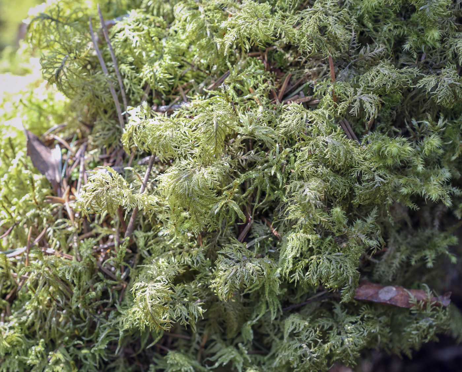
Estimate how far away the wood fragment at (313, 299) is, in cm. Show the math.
Edge pixels: (282, 308), (332, 293)
Actual size ≈ 2.2 cm
Size in the image = √((332 − 282)² + (308 − 293)²) = 52 px
Focal length ≈ 810 px
Depth = focal length × actual size ÷ size in the image = 810 × 2.2 ÷ 52 = 34.3 cm
